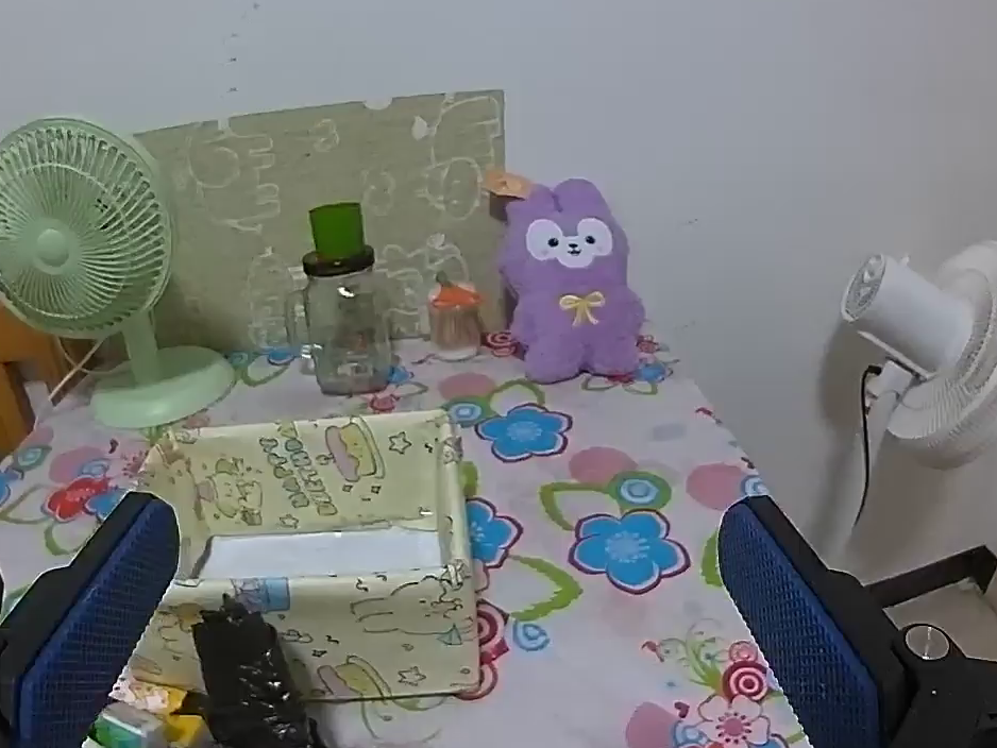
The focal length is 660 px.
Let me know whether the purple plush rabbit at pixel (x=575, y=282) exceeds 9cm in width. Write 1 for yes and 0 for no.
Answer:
1
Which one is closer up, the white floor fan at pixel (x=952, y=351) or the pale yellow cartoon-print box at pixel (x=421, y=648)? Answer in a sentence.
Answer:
Weighing the white floor fan at pixel (x=952, y=351) against the pale yellow cartoon-print box at pixel (x=421, y=648) for camera distance, the nearer is the pale yellow cartoon-print box.
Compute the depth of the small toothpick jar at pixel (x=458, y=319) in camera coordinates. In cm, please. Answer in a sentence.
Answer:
The z-distance from the camera to the small toothpick jar at pixel (x=458, y=319) is 69.6cm.
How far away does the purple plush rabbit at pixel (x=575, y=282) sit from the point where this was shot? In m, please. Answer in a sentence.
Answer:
From where the picture was taken, the purple plush rabbit at pixel (x=575, y=282) is about 0.645m away.
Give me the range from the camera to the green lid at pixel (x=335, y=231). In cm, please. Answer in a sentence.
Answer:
In camera coordinates, the green lid at pixel (x=335, y=231) has a depth of 61.7cm.
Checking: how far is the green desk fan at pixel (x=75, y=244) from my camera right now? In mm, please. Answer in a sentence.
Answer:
From the viewpoint of this photo, the green desk fan at pixel (x=75, y=244) is 510mm away.
